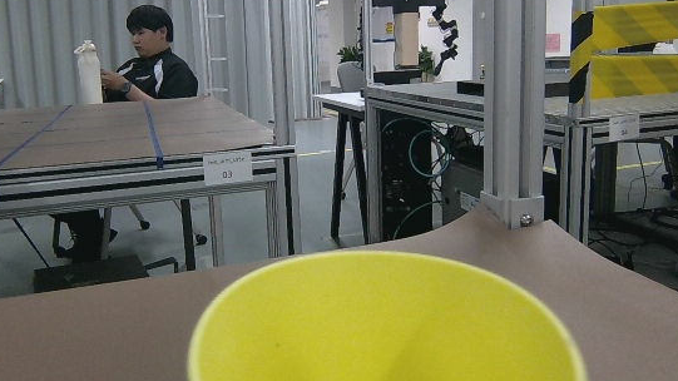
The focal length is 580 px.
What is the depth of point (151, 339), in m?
0.30
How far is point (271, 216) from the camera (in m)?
1.01
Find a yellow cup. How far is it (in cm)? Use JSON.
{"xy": [362, 345], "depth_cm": 13.8}
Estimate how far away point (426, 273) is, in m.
0.13
